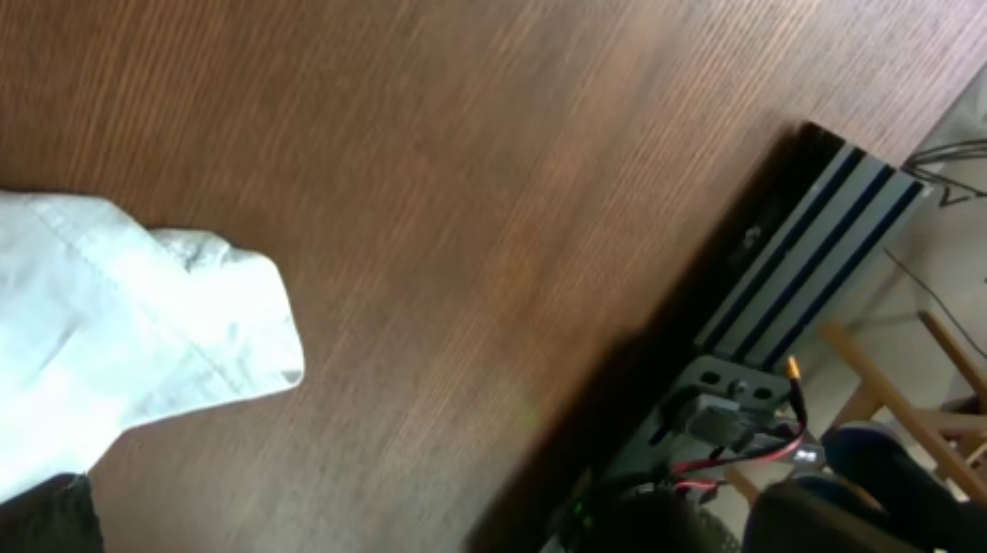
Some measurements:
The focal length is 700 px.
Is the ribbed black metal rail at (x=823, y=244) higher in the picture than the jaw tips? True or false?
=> True.
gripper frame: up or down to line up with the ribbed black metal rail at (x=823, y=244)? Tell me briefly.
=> Shift down.
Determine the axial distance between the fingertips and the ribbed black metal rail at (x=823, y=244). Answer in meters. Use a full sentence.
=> The approach depth from the fingertips to the ribbed black metal rail at (x=823, y=244) is about 0.197m.
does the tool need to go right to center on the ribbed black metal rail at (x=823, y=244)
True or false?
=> True.
